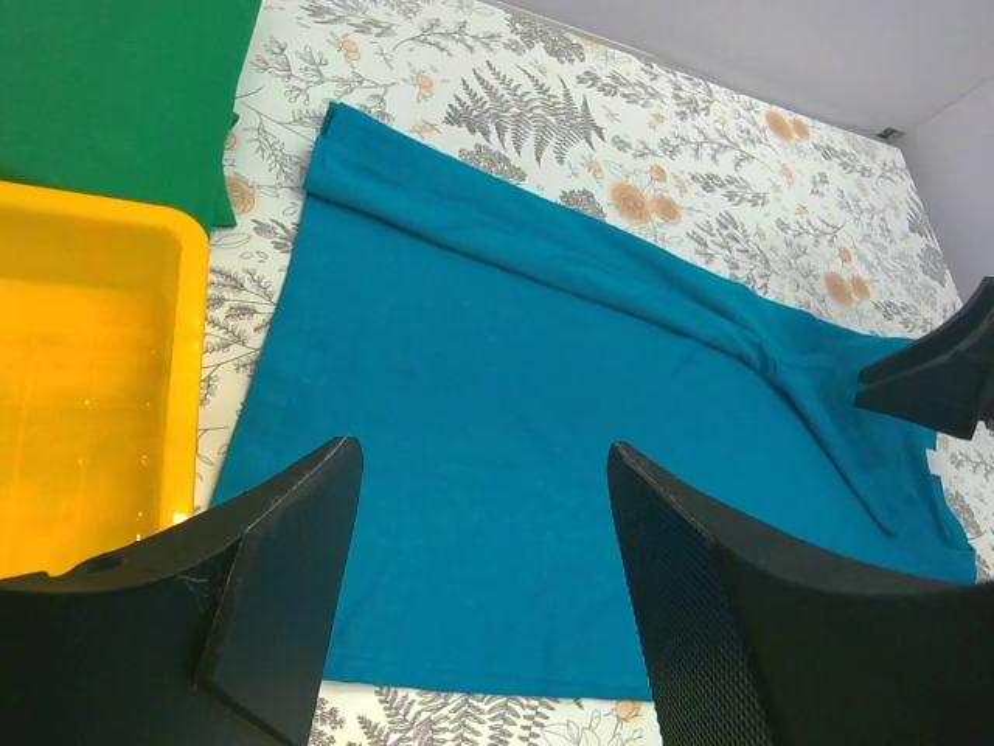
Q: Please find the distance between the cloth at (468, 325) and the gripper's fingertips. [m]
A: 0.251 m
